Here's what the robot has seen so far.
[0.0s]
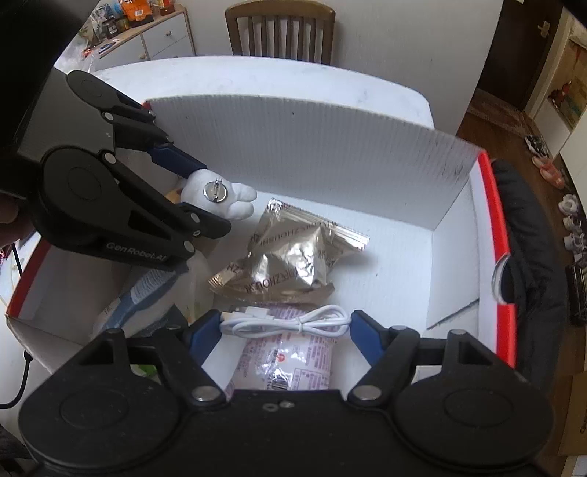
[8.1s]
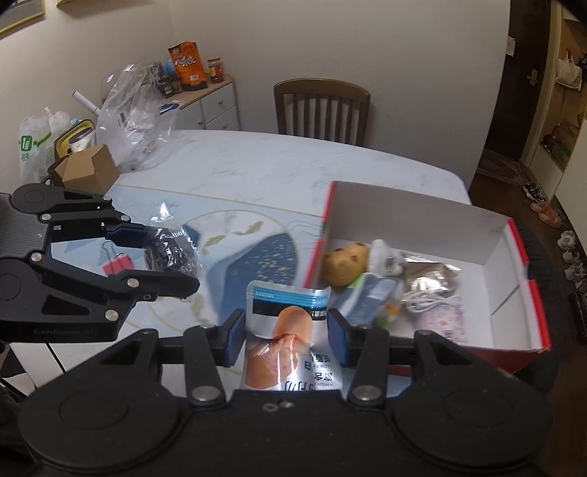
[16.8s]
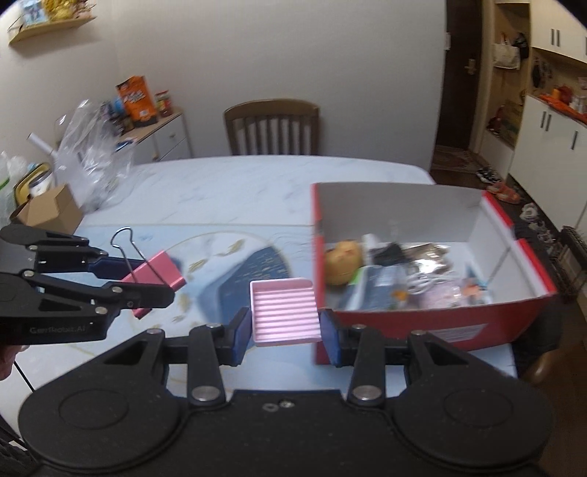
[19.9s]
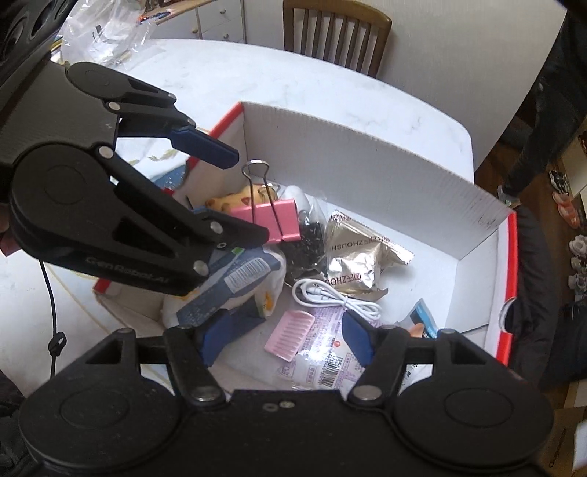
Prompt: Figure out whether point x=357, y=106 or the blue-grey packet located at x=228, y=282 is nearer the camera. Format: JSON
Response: {"answer": "blue-grey packet located at x=228, y=282"}

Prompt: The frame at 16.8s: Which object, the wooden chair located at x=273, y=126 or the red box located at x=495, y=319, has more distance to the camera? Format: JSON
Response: {"answer": "wooden chair"}

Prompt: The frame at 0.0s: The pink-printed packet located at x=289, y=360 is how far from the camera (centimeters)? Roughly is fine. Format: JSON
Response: {"answer_cm": 15}

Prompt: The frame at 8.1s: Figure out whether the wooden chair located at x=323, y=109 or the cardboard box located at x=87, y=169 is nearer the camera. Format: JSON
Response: {"answer": "cardboard box"}

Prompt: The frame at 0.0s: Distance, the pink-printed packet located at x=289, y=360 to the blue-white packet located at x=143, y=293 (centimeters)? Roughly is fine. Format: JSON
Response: {"answer_cm": 9}

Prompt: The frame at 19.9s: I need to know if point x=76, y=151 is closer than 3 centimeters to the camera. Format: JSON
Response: {"answer": false}

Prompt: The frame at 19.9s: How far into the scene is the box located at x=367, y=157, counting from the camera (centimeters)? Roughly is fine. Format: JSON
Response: {"answer_cm": 22}

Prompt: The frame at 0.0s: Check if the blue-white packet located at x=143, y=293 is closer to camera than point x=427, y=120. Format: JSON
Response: {"answer": true}

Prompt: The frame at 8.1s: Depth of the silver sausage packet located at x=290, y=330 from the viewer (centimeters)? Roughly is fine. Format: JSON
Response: {"answer_cm": 14}

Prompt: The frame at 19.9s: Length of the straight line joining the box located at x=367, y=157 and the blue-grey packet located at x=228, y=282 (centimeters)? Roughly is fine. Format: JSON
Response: {"answer_cm": 16}

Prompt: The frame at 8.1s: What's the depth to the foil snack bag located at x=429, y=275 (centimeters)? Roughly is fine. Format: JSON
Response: {"answer_cm": 33}

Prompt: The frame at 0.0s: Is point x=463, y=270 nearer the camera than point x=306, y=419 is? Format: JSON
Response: {"answer": false}

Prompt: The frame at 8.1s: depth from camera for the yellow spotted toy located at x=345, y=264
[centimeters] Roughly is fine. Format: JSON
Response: {"answer_cm": 33}

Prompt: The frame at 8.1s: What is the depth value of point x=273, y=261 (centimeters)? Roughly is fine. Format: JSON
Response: {"answer_cm": 41}

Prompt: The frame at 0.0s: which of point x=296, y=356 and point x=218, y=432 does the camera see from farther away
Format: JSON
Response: {"answer": "point x=296, y=356"}

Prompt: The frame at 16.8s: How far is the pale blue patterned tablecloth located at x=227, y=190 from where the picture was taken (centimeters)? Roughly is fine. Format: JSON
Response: {"answer_cm": 57}

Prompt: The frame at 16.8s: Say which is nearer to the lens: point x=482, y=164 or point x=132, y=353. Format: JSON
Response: {"answer": "point x=132, y=353"}

